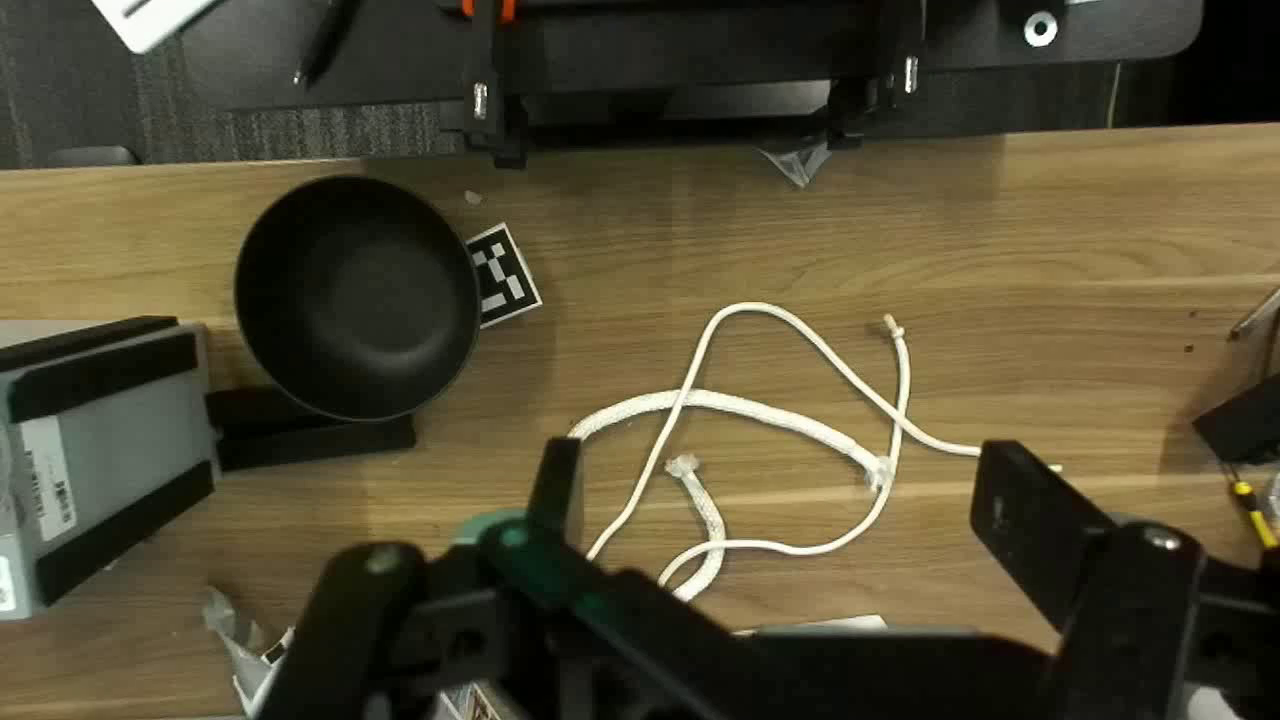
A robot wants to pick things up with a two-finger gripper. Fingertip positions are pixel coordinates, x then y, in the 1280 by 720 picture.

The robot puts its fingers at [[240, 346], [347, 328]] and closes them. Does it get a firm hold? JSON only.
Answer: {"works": true}

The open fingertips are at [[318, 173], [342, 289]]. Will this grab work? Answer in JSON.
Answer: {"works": true}

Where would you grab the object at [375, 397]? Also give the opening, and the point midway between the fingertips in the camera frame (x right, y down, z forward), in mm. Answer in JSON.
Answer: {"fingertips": [[321, 167], [359, 258]], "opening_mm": 69, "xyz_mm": [-222, -111, 539]}

